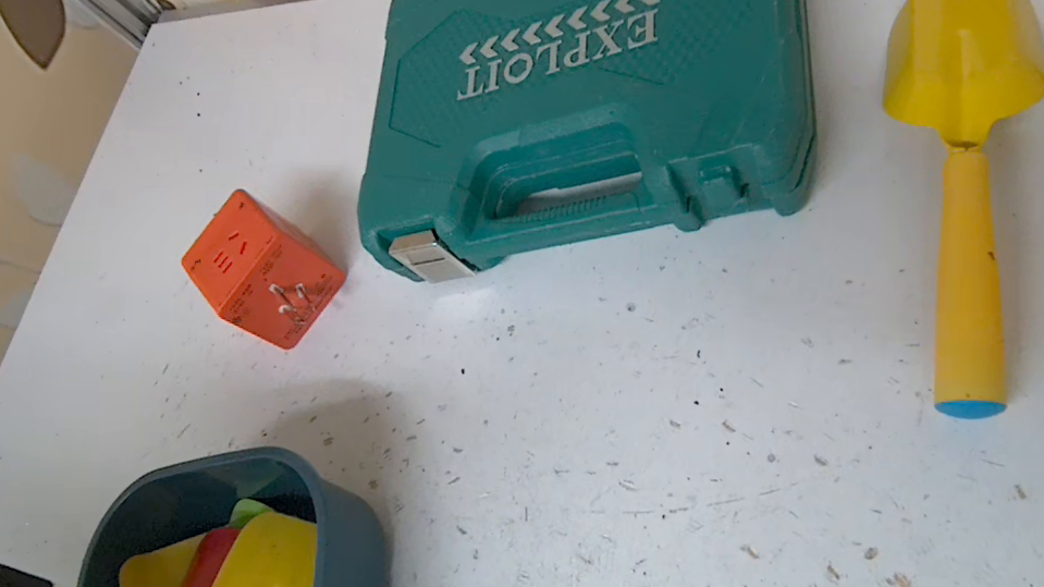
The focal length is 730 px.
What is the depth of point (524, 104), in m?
0.38
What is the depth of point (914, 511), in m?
0.29
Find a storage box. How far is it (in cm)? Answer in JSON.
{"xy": [599, 75], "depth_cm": 36.4}
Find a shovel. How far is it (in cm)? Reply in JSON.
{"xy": [961, 52], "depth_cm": 32.4}
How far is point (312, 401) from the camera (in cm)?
44.7
